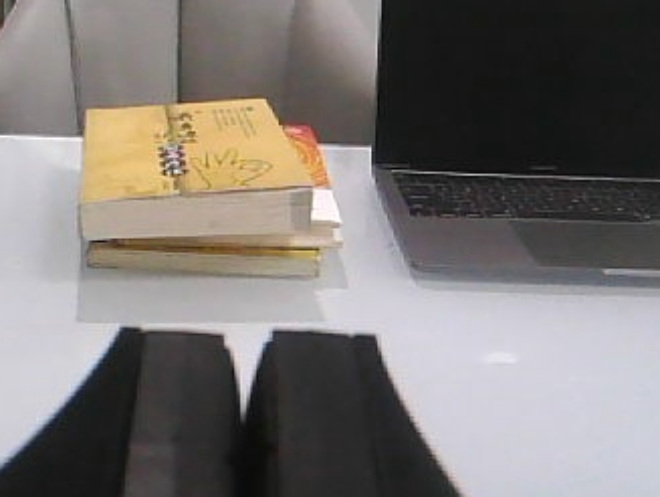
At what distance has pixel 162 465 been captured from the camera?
0.09 metres

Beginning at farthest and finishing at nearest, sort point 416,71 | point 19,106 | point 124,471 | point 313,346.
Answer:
1. point 19,106
2. point 416,71
3. point 313,346
4. point 124,471

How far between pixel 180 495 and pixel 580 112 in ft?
2.68

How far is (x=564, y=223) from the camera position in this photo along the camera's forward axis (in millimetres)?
758

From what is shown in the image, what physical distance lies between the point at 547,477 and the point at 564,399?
0.244 feet

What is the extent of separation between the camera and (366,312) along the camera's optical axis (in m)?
0.62

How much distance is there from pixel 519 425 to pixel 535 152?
0.40 m

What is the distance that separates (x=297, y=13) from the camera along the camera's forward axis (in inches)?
46.39

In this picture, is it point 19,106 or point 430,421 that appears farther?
point 19,106

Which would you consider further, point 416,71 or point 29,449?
point 416,71

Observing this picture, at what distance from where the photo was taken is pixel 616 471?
482 millimetres

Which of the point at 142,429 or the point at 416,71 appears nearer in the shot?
the point at 142,429

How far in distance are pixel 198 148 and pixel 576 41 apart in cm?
35.5

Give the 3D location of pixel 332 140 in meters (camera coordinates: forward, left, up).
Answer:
(1.169, -0.003, 0.128)

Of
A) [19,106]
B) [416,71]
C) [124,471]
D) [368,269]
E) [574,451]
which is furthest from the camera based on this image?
[19,106]

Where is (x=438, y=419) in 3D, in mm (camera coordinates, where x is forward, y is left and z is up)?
(511, -54, -85)

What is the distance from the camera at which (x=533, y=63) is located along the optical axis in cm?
84.7

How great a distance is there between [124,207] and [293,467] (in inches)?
20.57

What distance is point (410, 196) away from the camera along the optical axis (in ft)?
2.59

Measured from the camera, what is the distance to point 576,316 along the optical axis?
63.1 centimetres

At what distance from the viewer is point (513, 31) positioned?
83.8 cm

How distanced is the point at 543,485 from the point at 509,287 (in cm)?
21.1

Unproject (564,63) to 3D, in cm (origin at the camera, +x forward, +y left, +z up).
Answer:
(84.9, -19.7, 15.7)
